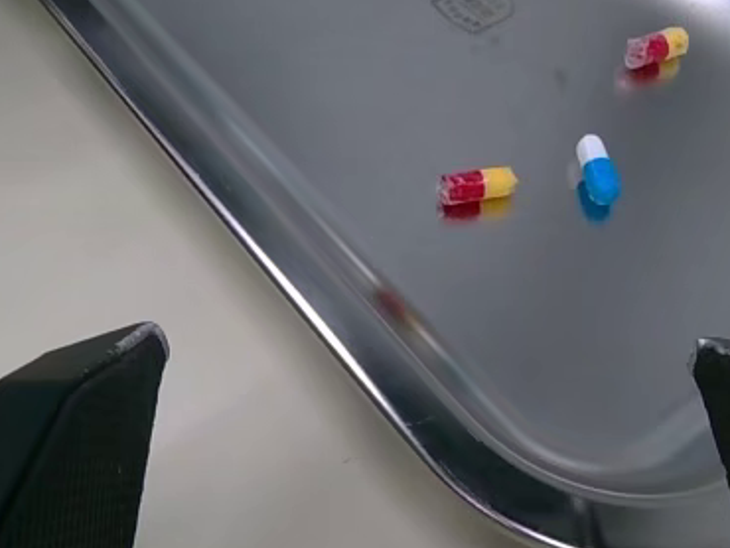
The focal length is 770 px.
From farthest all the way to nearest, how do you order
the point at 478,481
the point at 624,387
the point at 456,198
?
the point at 456,198
the point at 624,387
the point at 478,481

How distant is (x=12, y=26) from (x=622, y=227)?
18.4 centimetres

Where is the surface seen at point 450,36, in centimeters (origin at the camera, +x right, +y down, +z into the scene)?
(2.5, -6.9, 22.7)

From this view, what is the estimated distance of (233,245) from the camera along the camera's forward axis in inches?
7.30

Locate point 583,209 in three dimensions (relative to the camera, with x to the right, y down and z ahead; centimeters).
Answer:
(5.4, -1.6, 19.0)

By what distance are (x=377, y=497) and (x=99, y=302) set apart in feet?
0.26

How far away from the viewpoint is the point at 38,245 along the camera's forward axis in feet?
0.61

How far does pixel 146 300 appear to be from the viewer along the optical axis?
6.95 inches

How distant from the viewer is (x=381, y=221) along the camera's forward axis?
0.616ft

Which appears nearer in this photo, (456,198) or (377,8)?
(456,198)

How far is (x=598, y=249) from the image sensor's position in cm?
18.3

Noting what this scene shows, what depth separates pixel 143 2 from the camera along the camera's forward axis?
9.22 inches

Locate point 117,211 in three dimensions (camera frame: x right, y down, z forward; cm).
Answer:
(-6.1, -1.5, 19.1)

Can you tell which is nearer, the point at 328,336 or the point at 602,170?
the point at 328,336

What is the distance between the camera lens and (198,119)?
181 mm

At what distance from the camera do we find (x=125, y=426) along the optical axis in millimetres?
86

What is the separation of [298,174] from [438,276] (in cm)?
4.6

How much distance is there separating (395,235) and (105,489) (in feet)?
0.38

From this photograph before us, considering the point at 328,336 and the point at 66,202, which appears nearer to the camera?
the point at 328,336

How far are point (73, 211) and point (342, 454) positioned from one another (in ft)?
0.30

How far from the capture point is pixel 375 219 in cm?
18.8

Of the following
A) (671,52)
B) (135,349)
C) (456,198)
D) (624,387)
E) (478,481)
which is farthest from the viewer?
(671,52)

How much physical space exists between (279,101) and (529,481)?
12.7cm
